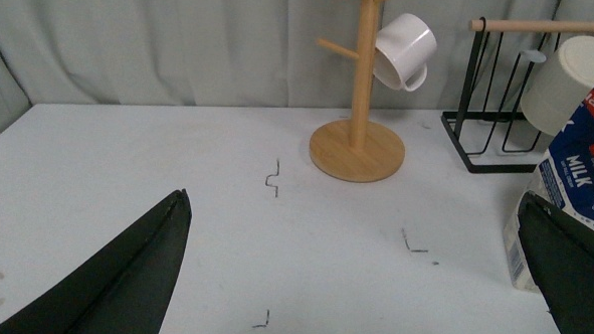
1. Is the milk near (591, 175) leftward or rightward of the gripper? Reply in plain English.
In the photo, the milk near (591, 175) is found to the right of the gripper.
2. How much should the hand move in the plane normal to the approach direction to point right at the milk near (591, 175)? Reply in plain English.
The sideways and vertical offset from the gripper's axis to the milk near (591, 175) is 0.201 m right and 0.122 m down.
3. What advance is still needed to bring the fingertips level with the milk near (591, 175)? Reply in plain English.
Depth-wise, along the approach, the milk near (591, 175) lies in front of the fingers by 0.155 m.
